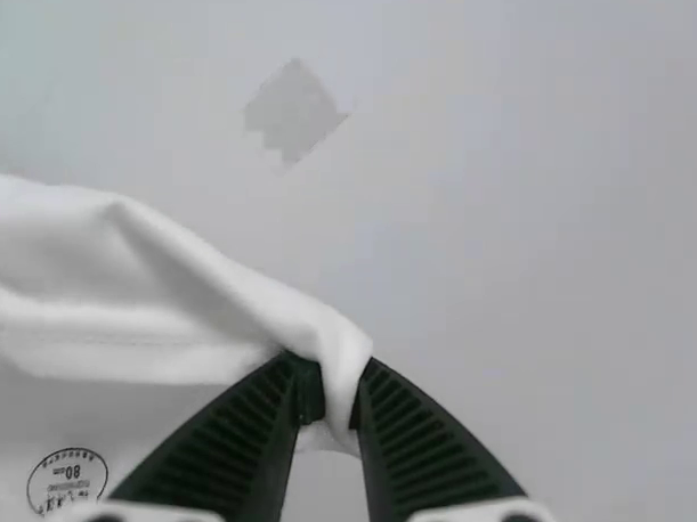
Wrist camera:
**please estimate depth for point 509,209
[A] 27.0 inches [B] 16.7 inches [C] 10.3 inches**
[B]

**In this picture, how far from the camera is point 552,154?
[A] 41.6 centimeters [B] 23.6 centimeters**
[A]

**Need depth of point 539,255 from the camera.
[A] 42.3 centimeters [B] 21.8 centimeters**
[A]

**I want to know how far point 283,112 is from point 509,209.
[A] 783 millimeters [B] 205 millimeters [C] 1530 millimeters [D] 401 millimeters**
[B]

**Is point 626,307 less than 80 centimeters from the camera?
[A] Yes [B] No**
[A]

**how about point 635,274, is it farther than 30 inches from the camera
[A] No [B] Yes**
[A]

